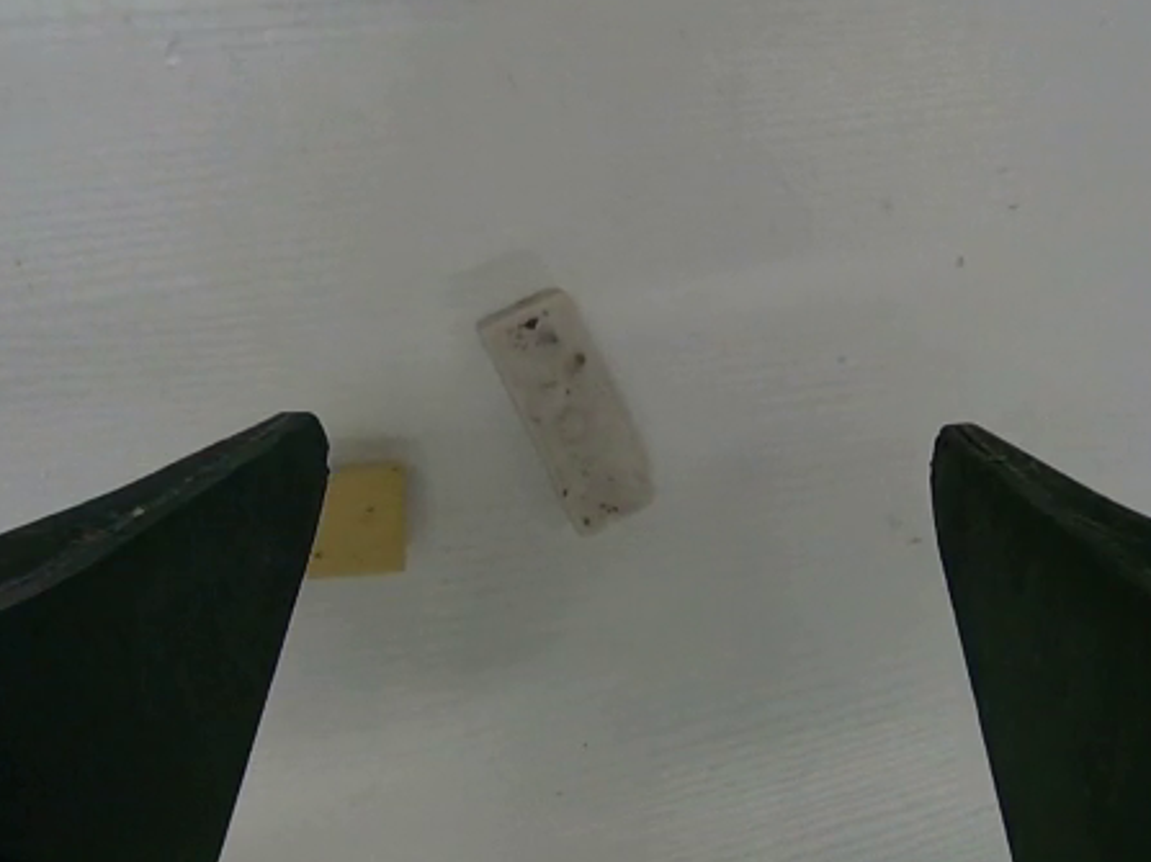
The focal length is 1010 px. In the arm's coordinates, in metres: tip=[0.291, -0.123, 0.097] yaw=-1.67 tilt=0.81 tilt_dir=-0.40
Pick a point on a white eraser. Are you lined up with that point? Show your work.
White eraser: pixel (547, 358)
Where the gripper would land if lowered straight down: (534, 364)
Gap right in the picture ≈ 0.002 m
Gap up in the picture ≈ 0.001 m
Picture right, in the arm's axes = (cos(yaw), sin(yaw)) = (cos(-1.67), sin(-1.67)) = (-0.099, -0.995)
Picture up, in the arm's axes = (-sin(yaw), cos(yaw)) = (0.995, -0.099)
Move = gap right × picture right + gap up × picture up = 0.002 × (-0.099, -0.995) + 0.001 × (0.995, -0.099) = (0.001, -0.002) m
Target = tip + move = (0.291, -0.123) + (0.001, -0.002) = (0.292, -0.125) m
Length of the move = √(0.001² + (-0.002)²) = 0.002 m
Lined up (within 0.02 m)? 0.002 < 0.02, so yes
